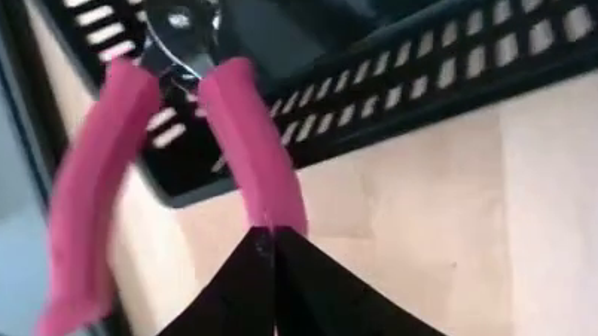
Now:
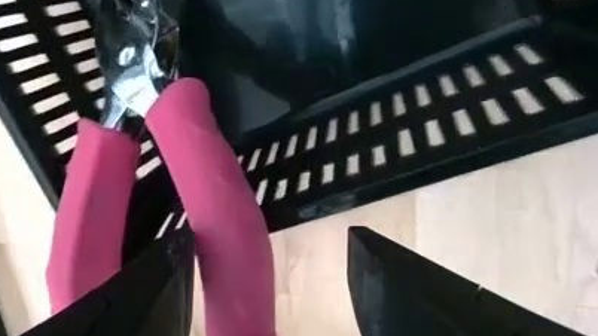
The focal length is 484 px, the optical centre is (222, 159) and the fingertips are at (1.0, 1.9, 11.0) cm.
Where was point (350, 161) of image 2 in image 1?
[390, 94]
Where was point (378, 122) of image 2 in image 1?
[426, 53]
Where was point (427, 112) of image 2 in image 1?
[475, 40]
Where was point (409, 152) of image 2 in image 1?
[448, 83]
